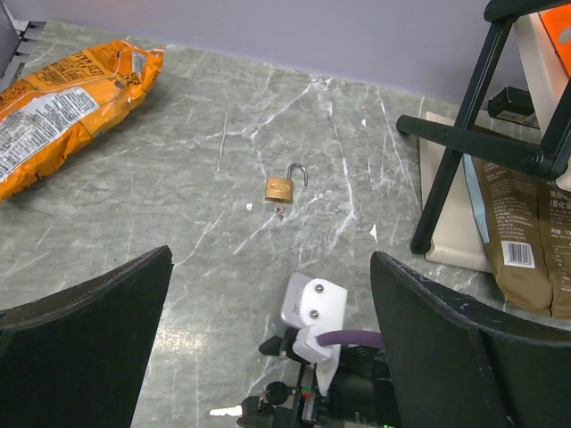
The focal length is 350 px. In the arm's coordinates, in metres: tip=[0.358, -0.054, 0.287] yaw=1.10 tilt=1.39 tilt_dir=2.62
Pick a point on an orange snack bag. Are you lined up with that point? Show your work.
Orange snack bag: pixel (62, 99)
Going straight down, the gripper lands at: (219, 347)
Offset right in the picture ~ -0.207 m
Offset up in the picture ~ 0.248 m
Picture right, in the arm's axes = (cos(yaw), sin(yaw)) = (cos(1.10), sin(1.10)) = (0.454, 0.891)
Picture up, in the arm's axes = (-sin(yaw), cos(yaw)) = (-0.891, 0.454)
Move = offset right * picture right + offset up * picture up = -0.207 * (0.454, 0.891) + 0.248 * (-0.891, 0.454) = (-0.315, -0.072) m
New position = tip + move = (0.358, -0.054) + (-0.315, -0.072) = (0.043, -0.126) m
Length of the move = sqrt((-0.315)**2 + (-0.072)**2) = 0.323 m
Lined up (within 0.02 m)? 0.323 >= 0.02, so no
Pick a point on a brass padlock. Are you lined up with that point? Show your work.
Brass padlock: pixel (281, 187)
Going straight down, the gripper lands at: (219, 347)
Offset right in the picture ~ 0.062 m
Offset up in the picture ~ 0.206 m
Picture right, in the arm's axes = (cos(yaw), sin(yaw)) = (cos(1.10), sin(1.10)) = (0.454, 0.891)
Picture up, in the arm's axes = (-sin(yaw), cos(yaw)) = (-0.891, 0.454)
Move = offset right * picture right + offset up * picture up = 0.062 * (0.454, 0.891) + 0.206 * (-0.891, 0.454) = (-0.155, 0.149) m
New position = tip + move = (0.358, -0.054) + (-0.155, 0.149) = (0.203, 0.095) m
Length of the move = sqrt((-0.155)**2 + 0.149**2) = 0.215 m
Lined up (within 0.02 m)? 0.215 >= 0.02, so no
